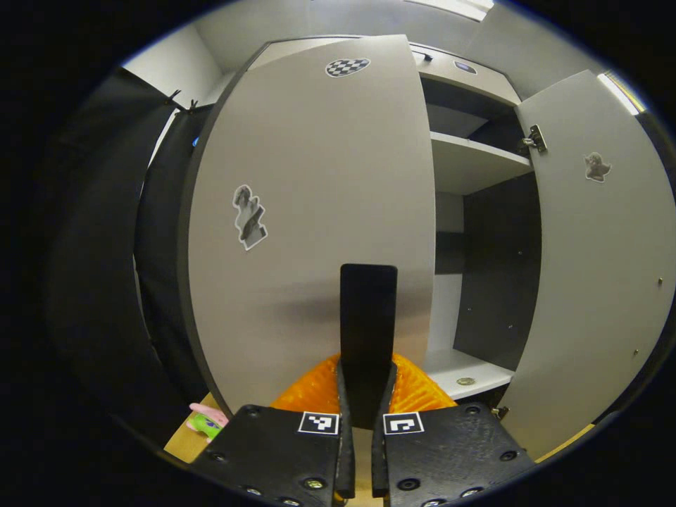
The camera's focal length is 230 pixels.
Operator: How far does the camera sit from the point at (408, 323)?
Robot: 213 millimeters
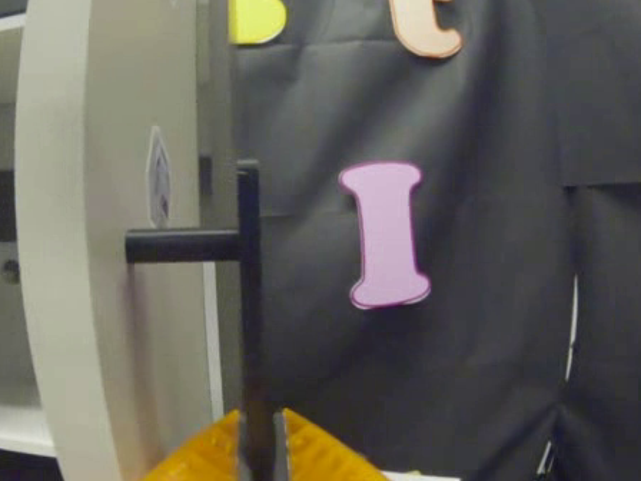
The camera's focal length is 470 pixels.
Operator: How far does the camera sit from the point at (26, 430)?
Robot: 366 millimeters
